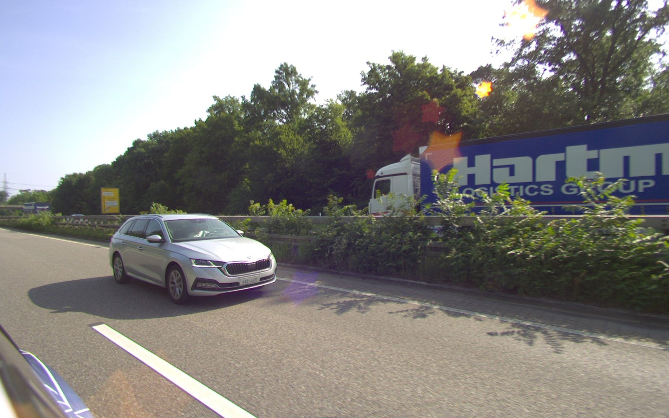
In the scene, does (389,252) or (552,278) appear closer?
(552,278)

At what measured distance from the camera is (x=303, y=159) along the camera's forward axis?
5358cm

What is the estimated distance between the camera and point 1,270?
979 cm

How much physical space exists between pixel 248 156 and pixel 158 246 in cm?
5538

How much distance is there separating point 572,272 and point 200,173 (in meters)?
66.7

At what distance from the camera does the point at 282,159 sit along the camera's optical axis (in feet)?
175

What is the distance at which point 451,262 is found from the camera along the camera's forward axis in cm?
660

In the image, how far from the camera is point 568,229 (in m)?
5.63

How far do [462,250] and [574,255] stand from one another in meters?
1.68

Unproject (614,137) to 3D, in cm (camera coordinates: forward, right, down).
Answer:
(1047, 857, -206)

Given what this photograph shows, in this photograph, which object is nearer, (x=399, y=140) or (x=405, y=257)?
(x=405, y=257)

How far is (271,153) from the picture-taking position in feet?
168

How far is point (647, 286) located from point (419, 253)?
134 inches

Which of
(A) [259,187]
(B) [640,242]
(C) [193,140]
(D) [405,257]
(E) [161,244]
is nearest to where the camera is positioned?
(B) [640,242]

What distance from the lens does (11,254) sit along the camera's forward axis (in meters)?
13.8

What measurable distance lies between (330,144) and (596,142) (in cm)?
3988

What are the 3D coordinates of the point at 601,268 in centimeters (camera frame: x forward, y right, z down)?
(500, 391, 85)

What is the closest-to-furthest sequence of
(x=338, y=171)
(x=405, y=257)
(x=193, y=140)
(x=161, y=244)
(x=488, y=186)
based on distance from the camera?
(x=405, y=257), (x=161, y=244), (x=488, y=186), (x=338, y=171), (x=193, y=140)

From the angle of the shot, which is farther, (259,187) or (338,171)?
(259,187)

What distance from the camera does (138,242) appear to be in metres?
7.57

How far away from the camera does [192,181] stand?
204 ft

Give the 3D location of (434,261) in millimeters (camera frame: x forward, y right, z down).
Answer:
(7225, 2191, 1085)

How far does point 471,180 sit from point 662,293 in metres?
8.99
